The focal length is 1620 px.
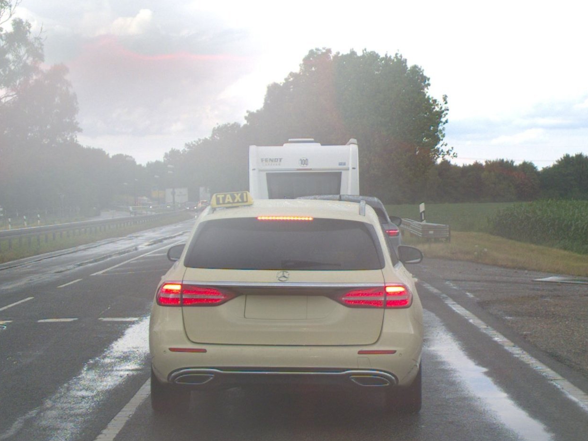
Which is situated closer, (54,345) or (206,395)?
(206,395)

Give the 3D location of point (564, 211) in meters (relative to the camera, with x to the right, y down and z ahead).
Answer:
(10.82, -0.36, 64.99)

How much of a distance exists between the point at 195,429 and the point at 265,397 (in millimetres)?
514

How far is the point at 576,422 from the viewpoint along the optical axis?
10.9 meters

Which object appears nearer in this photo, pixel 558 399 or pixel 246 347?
pixel 246 347

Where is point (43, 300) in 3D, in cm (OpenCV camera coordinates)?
(-378, 119, 2451)

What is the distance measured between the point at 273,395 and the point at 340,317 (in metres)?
0.64

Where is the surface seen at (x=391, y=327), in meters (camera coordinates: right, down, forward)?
(0.60, 0.66, 10.02)

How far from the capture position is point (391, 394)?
10.1 m

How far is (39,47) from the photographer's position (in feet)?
236

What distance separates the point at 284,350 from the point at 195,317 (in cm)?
59

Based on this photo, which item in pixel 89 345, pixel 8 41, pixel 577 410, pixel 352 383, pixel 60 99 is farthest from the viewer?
pixel 60 99

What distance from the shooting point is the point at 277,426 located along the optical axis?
399 inches

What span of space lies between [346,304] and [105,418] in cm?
195

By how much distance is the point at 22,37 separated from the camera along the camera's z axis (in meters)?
67.6

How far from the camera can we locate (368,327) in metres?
10.0

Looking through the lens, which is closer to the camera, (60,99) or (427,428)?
(427,428)

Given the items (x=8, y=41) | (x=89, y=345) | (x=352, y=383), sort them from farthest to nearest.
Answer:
1. (x=8, y=41)
2. (x=89, y=345)
3. (x=352, y=383)

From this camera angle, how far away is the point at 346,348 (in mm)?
10005

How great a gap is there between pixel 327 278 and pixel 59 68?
6034 centimetres

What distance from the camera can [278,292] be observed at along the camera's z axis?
1004 centimetres

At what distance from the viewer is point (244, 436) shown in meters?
9.98

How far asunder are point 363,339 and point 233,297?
2.75 ft
